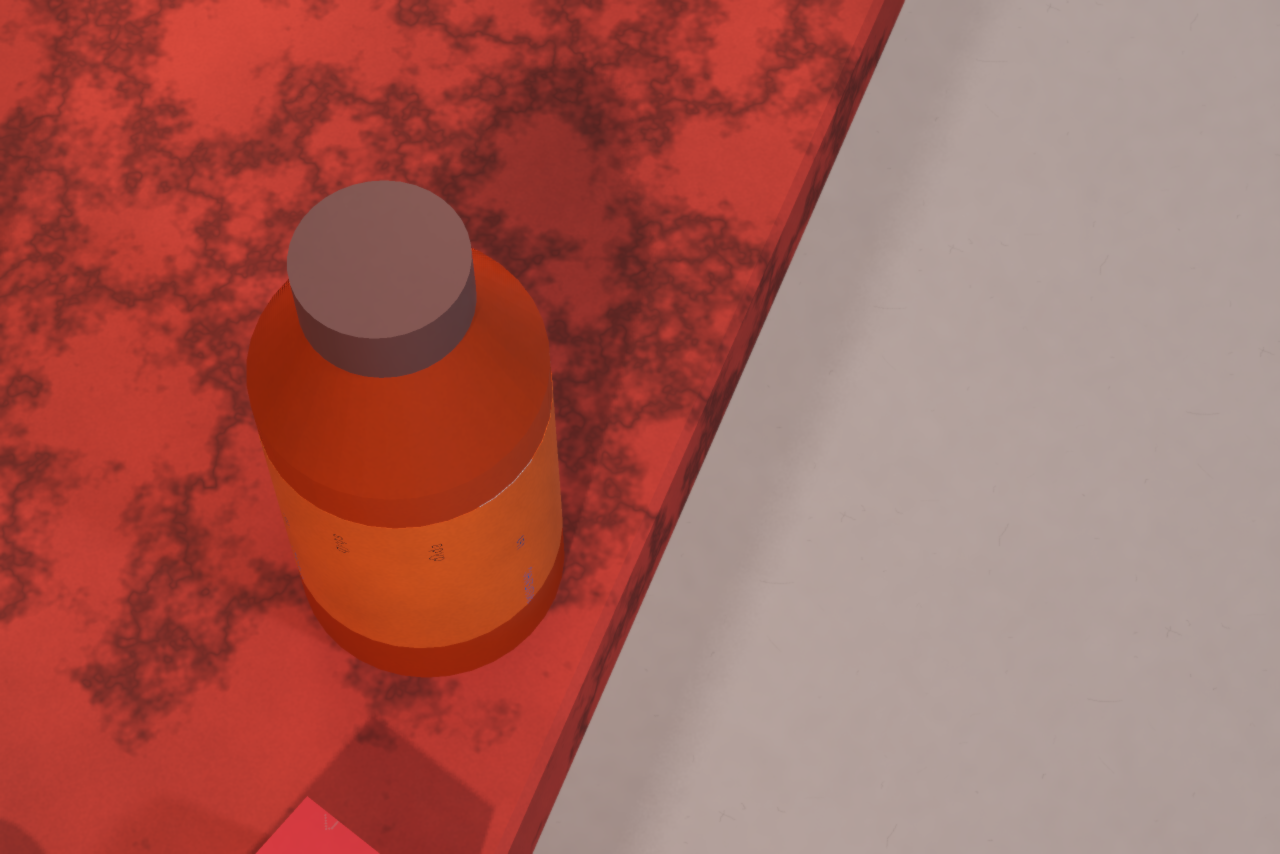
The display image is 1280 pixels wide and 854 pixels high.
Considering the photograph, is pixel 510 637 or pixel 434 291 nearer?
pixel 434 291

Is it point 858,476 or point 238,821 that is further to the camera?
point 858,476

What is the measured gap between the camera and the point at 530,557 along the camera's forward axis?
1.605 ft

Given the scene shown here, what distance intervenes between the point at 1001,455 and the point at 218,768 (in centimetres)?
100.0

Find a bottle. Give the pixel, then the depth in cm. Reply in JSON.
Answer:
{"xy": [410, 433], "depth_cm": 43.7}

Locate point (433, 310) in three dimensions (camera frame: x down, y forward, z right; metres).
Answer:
(-0.019, 0.420, -0.033)

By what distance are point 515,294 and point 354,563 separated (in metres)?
0.058

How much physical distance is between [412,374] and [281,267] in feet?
0.440

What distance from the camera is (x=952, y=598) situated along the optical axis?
1.422 metres

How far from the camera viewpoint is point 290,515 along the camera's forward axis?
1.551ft

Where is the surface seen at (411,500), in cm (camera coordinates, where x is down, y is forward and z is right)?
(1.2, 44.4, -3.9)

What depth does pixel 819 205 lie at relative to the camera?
5.051 feet

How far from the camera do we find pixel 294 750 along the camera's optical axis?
0.506 meters

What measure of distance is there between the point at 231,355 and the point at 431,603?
0.093 meters

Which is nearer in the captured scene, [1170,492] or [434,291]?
[434,291]

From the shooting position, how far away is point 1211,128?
156.3 cm

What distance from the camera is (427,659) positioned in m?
0.505

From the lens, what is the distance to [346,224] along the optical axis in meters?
0.428
